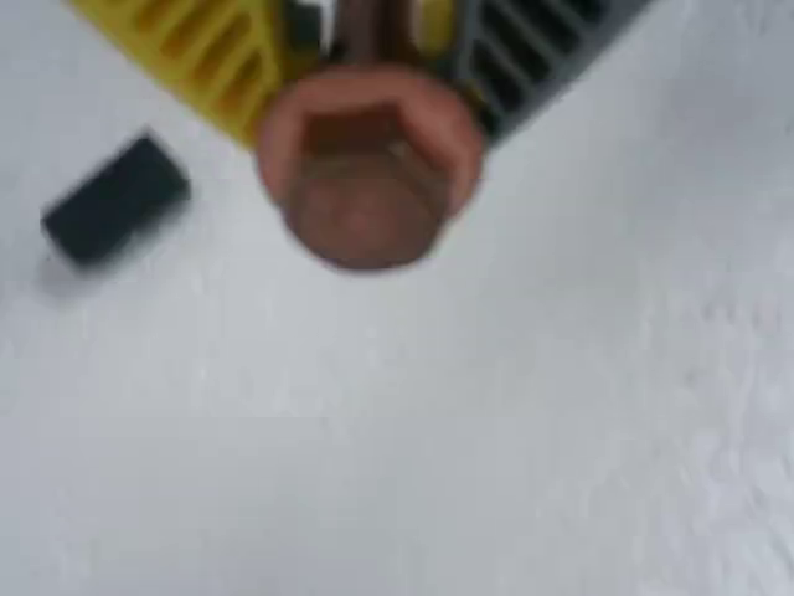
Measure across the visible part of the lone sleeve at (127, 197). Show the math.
Actual span ≈ 6.5 cm
Edges: (60, 250), (174, 162)
Span in pixels = sqrt((174 - 60)^2 + (250 - 162)^2) = 144 px
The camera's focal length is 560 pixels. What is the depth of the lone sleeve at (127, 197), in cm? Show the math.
Depth = focal length * actual span / span in pixels = 560 * 6.5 / 144 = 25.3 cm
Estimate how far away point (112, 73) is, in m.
0.280
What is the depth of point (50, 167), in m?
0.273
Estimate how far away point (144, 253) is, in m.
0.277
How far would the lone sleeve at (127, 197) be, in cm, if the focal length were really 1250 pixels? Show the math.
Depth = focal length * actual span / span in pixels = 1250 * 6.5 / 144 = 56.4 cm
